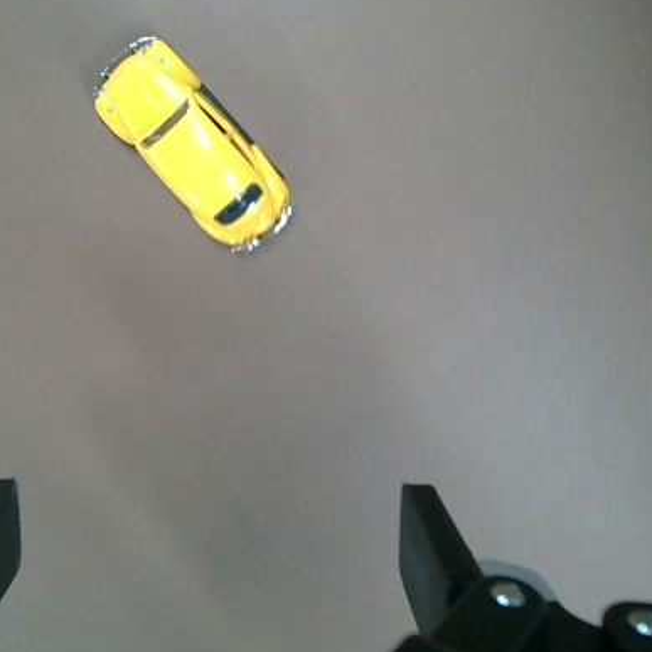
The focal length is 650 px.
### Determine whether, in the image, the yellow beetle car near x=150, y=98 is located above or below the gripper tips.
The yellow beetle car near x=150, y=98 appears above the gripper tips in the image.

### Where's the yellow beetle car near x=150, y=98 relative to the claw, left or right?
Pretty sure it's left.

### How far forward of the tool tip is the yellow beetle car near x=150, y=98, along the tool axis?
Approx. 14.4 centimeters.

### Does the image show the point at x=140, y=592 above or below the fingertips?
The point at x=140, y=592 appears below the fingertips in the image.

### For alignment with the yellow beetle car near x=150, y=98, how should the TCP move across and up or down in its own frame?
The gripper should go 3.6 centimeters to the left and 11.7 centimeters up.

